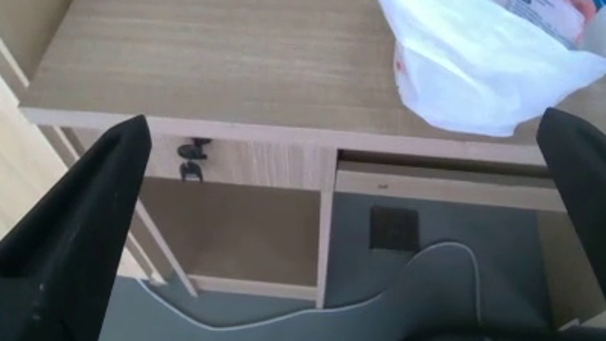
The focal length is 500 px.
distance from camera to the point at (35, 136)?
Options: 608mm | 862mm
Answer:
608mm
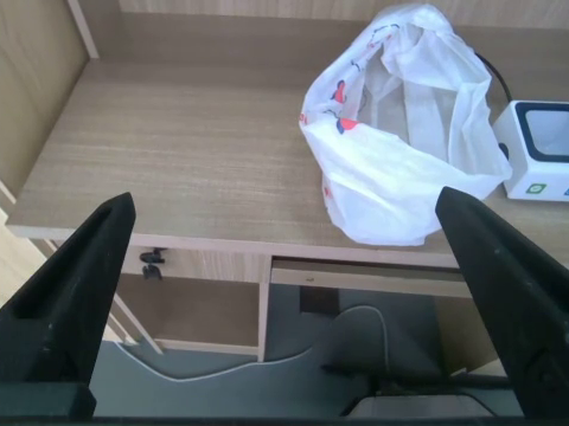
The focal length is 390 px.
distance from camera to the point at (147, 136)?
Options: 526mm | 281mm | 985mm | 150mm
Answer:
526mm
